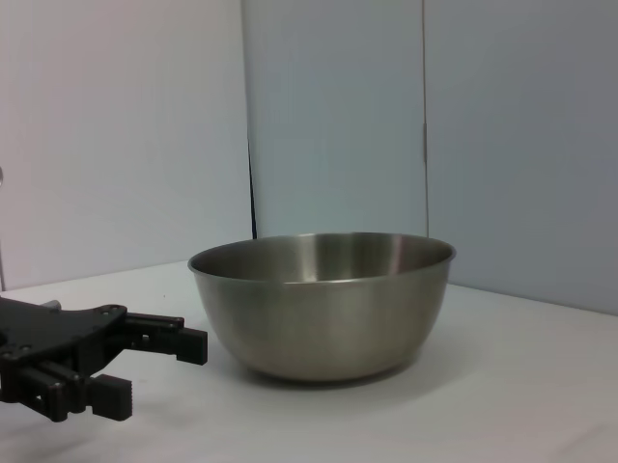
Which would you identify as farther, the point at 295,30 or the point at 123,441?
the point at 295,30

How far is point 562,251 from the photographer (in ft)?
1.988

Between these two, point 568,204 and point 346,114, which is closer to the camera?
point 568,204

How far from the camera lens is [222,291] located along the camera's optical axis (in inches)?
16.29

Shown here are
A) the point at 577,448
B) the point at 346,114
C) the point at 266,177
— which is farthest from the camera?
the point at 266,177

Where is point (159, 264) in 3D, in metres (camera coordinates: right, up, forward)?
(-0.245, -0.050, 0.923)

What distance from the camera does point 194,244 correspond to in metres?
0.956

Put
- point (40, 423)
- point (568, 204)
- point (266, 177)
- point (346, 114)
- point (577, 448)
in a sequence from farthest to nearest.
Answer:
1. point (266, 177)
2. point (346, 114)
3. point (568, 204)
4. point (40, 423)
5. point (577, 448)

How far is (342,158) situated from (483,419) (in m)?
0.514

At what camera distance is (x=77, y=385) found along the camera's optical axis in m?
0.285

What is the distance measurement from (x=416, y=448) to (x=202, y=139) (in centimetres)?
69.9

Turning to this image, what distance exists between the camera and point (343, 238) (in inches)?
23.01

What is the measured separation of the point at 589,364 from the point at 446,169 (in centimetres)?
30.0

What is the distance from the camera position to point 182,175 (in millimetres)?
928

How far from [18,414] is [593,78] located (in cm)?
55.8

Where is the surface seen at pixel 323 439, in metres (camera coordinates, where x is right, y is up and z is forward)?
(0.005, -0.126, 0.359)

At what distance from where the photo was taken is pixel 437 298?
44.2 cm

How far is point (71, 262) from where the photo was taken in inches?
32.96

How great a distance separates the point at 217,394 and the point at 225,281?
0.087 meters

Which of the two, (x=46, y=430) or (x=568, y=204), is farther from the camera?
(x=568, y=204)

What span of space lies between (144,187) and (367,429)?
0.627 m

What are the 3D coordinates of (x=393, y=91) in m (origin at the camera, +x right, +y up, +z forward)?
(0.099, 0.180, 0.744)

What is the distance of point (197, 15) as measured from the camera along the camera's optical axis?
90.8cm
